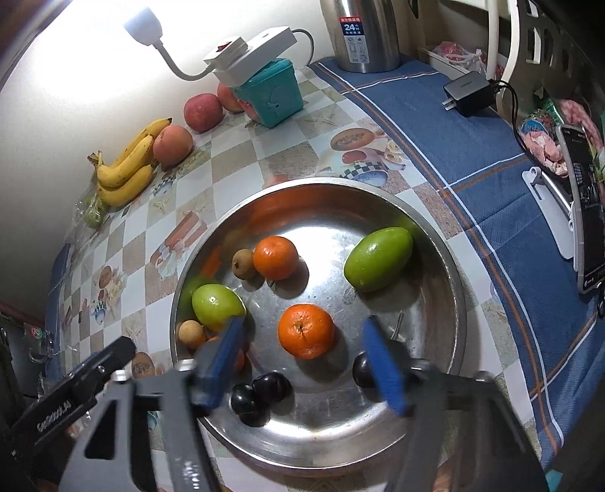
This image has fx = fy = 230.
I'm trying to tell which is farther from the camera, pixel 206,377 or pixel 283,124.
1) pixel 206,377
2) pixel 283,124
2
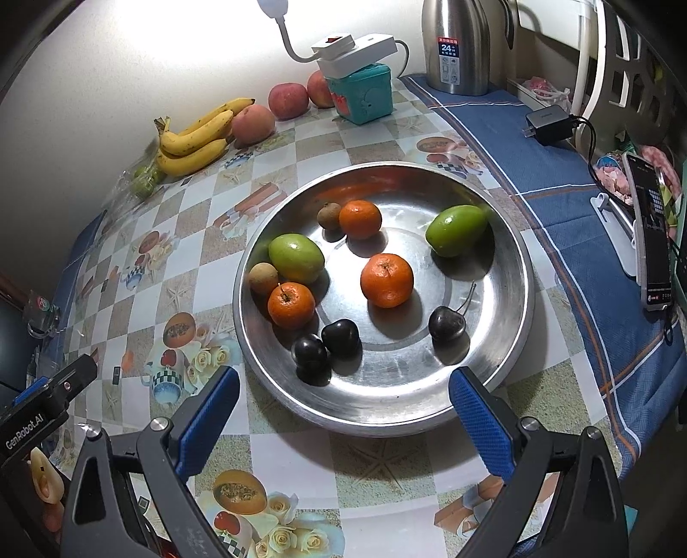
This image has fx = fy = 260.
I'm trying to tell which is farther from the camera, pixel 463,470 or pixel 318,454.
1) pixel 318,454
2) pixel 463,470
1
